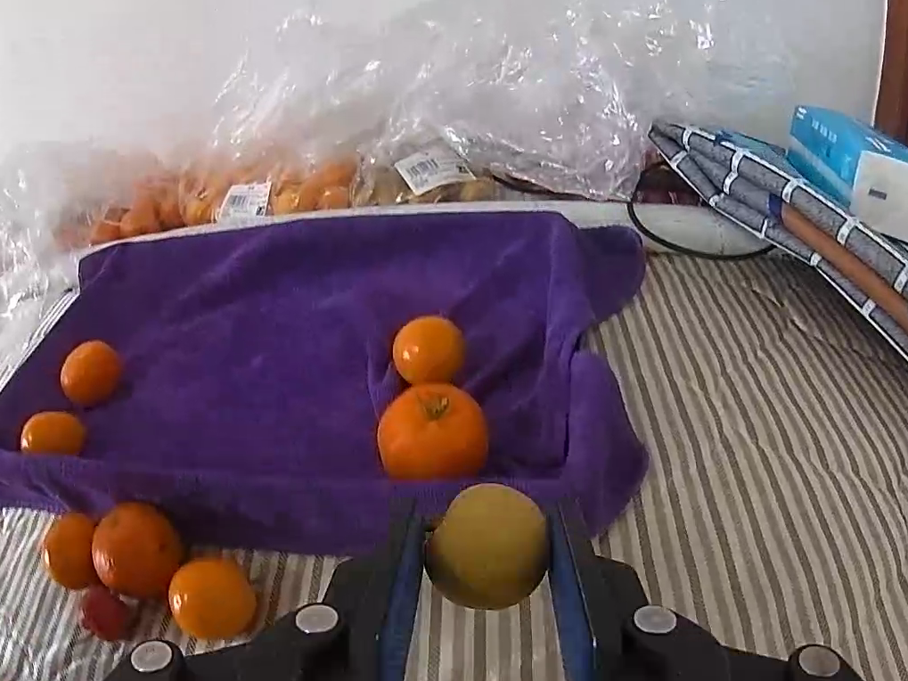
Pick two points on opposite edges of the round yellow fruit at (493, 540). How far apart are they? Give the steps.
True span: about 2.8 cm
Endpoints: (466, 606), (515, 489)
Span in the image = sqrt((515 - 466)^2 + (606 - 489)^2) = 127 px
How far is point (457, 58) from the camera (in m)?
0.385
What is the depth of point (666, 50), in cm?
27.2
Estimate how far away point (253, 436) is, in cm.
24.8
